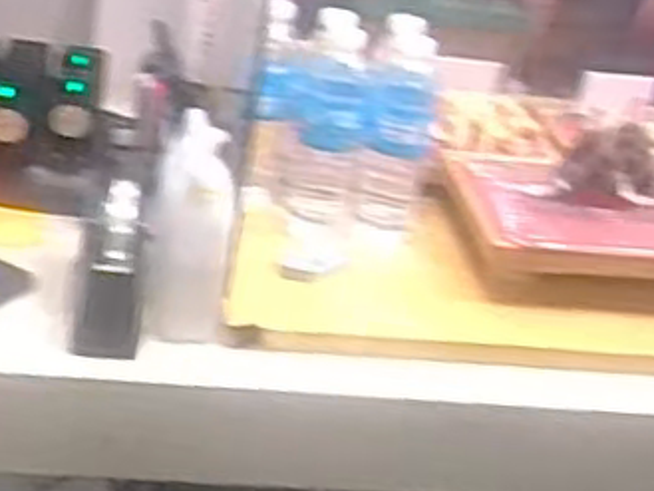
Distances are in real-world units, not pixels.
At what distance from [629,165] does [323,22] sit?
33.9cm

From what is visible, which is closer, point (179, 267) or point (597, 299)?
point (179, 267)

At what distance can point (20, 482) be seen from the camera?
116.8cm

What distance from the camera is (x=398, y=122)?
1177 millimetres

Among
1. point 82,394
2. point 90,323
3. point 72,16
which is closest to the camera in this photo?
point 90,323

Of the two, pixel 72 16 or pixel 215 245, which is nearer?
pixel 215 245

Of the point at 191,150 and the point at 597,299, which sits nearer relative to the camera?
the point at 191,150

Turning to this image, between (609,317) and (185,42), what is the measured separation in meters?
0.632

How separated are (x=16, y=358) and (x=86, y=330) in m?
0.063

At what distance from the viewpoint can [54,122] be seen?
49.99 inches

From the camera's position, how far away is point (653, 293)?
1.185 m

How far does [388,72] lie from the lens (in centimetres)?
116.0

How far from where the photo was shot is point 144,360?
100.7 cm

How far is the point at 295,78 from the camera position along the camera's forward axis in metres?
1.167

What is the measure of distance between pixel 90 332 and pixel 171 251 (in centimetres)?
9.6

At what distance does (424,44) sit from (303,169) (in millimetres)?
176

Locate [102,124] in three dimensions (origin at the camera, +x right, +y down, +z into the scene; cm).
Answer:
(-25.1, -13.5, 132.1)

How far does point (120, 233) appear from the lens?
3.391ft

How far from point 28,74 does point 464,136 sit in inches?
19.26

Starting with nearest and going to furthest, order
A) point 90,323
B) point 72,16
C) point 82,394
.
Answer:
point 90,323 → point 82,394 → point 72,16

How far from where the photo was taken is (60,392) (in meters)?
1.129

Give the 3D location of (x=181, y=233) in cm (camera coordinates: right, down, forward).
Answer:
(-12.3, -1.0, 101.0)

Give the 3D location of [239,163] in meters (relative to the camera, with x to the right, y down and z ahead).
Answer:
(-0.077, -0.071, 1.042)
